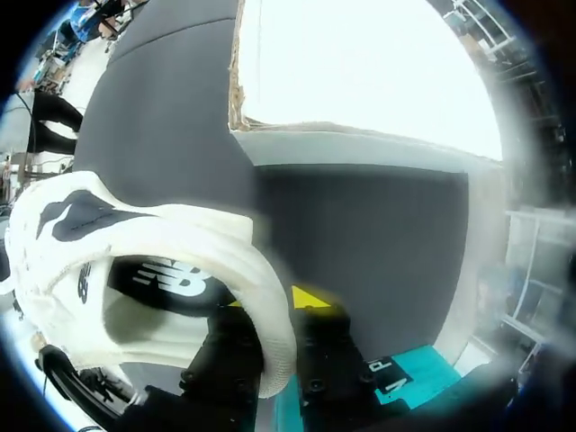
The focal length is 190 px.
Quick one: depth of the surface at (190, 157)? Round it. 0.19 meters.
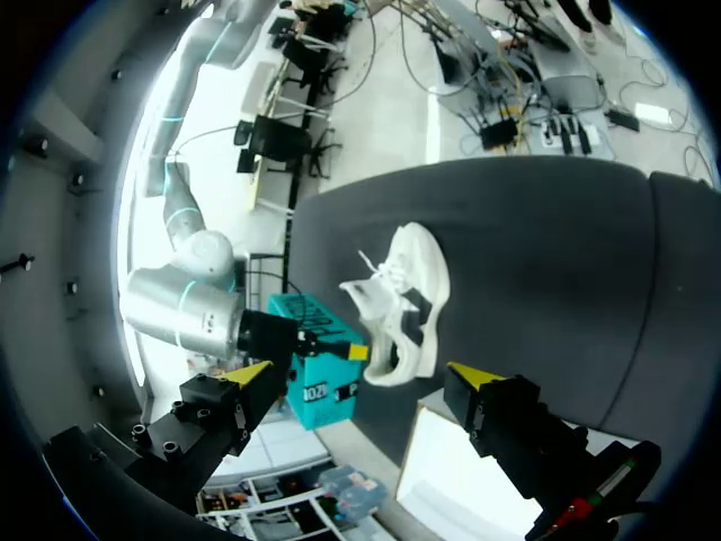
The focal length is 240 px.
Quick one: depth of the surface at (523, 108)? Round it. 0.65 meters.
